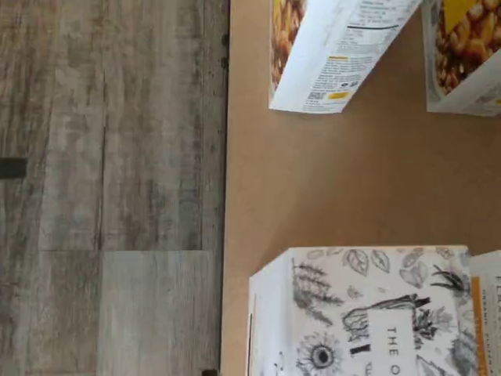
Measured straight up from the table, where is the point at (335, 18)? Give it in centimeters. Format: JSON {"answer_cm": 12.7}
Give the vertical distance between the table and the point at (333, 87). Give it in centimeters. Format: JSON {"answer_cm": 4.9}
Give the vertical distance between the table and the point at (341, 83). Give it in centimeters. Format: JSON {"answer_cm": 5.6}
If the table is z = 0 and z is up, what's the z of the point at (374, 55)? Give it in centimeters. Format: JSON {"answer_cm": 9.1}
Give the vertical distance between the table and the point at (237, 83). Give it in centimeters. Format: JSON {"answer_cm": 0.0}
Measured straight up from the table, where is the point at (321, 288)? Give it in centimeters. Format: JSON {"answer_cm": 18.3}
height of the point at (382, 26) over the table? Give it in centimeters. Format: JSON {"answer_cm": 12.3}
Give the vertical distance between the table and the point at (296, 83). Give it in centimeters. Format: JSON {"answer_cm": 5.1}
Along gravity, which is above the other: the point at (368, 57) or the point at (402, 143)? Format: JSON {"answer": "point at (368, 57)"}
